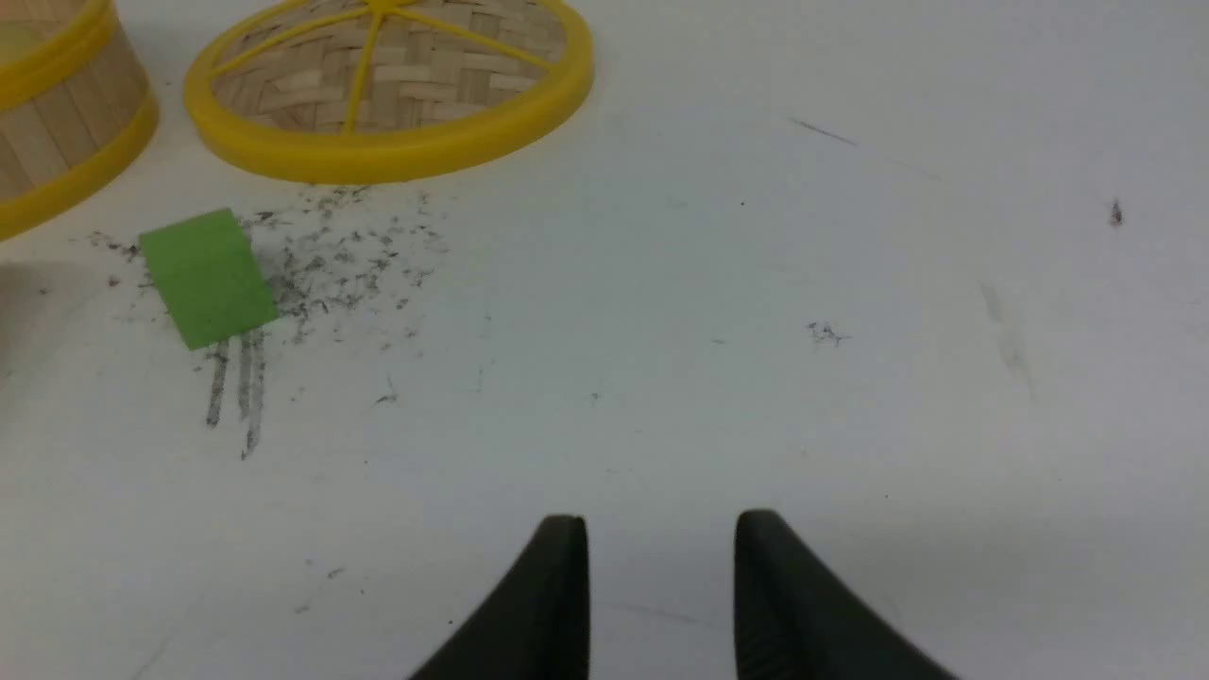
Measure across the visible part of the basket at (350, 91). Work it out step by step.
Actual size ≈ 21.1 cm
Opposite edges: (185, 91), (587, 91)
Size in pixels = 587 - 185 = 402 px
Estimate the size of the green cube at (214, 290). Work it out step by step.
Actual size ≈ 4.6 cm
Opposite edges: (183, 222), (234, 335)
Size in pixels = sqrt((234 - 183)^2 + (335 - 222)^2) = 124 px
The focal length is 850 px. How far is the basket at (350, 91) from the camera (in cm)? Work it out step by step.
Depth = focal length * actual size / size in pixels = 850 * 21.1 / 402 = 44.6 cm
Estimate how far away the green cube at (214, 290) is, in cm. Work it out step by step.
Depth = focal length * actual size / size in pixels = 850 * 4.6 / 124 = 31.5 cm
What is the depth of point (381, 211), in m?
0.395
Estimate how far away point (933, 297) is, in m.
0.337
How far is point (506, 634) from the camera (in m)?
0.084
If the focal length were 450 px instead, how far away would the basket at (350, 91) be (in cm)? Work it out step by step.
Depth = focal length * actual size / size in pixels = 450 * 21.1 / 402 = 23.6 cm
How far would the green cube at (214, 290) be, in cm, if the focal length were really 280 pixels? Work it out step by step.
Depth = focal length * actual size / size in pixels = 280 * 4.6 / 124 = 10.4 cm
